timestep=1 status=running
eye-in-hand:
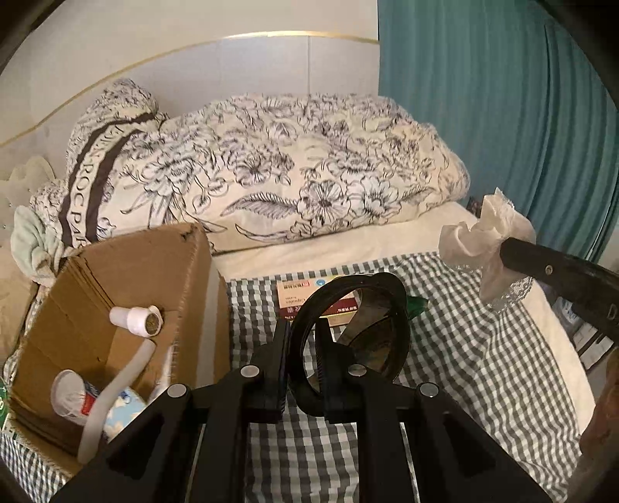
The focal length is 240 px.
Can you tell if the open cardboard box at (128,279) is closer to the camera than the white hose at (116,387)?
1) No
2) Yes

1

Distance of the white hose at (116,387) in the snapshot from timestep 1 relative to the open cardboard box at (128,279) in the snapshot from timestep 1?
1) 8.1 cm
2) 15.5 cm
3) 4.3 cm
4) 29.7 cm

2

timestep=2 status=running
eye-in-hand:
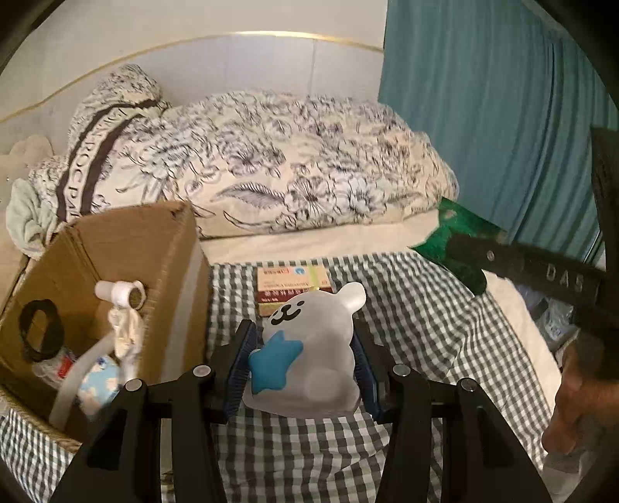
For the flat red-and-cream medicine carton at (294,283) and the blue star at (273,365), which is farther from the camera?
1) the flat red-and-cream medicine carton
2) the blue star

1

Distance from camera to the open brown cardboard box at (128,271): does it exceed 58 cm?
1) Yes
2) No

2

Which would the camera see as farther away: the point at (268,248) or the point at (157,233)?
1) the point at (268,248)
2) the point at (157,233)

1

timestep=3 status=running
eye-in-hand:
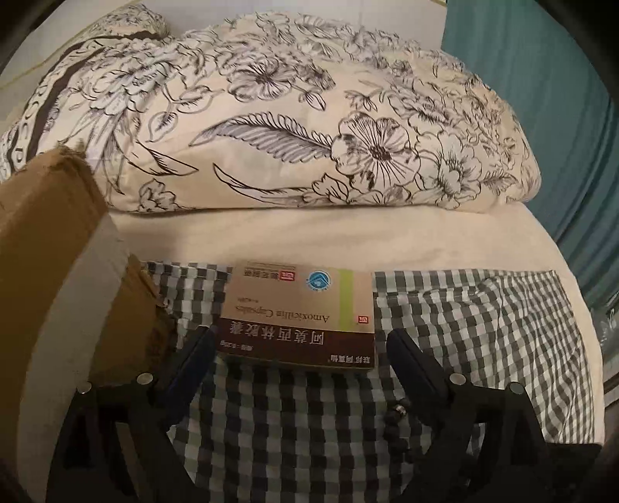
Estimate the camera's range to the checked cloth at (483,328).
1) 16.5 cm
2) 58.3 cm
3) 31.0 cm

1

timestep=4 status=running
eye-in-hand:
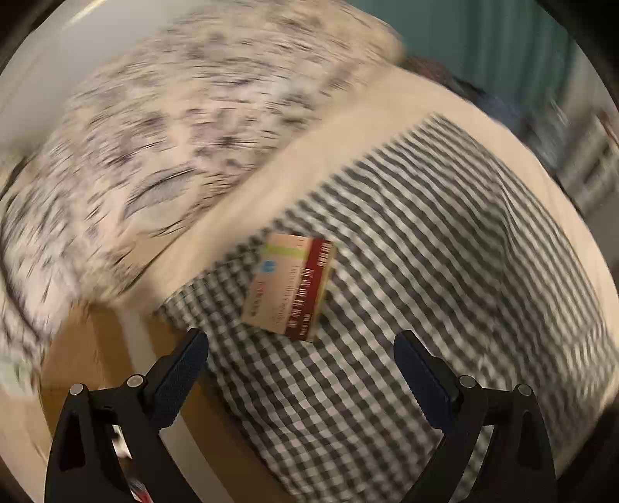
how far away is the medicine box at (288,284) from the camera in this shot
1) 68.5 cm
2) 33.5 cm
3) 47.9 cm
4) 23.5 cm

4

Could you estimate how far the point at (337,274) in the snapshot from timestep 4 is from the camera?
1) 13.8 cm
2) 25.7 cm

2

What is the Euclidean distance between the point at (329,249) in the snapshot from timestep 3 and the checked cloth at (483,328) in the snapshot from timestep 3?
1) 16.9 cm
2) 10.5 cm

1

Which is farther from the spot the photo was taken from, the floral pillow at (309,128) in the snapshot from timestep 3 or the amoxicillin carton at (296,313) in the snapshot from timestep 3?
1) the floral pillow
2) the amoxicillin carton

1

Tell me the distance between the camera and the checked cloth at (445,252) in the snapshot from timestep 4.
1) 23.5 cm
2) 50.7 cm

1

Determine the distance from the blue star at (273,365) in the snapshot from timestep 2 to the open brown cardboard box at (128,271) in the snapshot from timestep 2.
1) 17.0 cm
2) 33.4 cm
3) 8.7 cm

2

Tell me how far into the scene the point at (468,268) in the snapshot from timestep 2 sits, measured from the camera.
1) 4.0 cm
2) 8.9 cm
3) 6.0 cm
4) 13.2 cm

4

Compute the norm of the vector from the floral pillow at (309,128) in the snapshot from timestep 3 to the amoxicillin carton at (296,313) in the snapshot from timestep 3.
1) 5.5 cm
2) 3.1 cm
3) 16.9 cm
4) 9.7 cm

3

